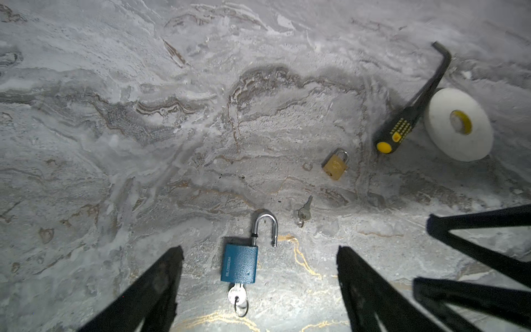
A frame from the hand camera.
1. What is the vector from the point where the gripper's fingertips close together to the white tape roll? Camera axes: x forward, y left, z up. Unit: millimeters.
[213, -328, 99]
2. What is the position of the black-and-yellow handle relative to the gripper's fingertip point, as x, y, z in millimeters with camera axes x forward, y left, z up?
[169, -202, 85]
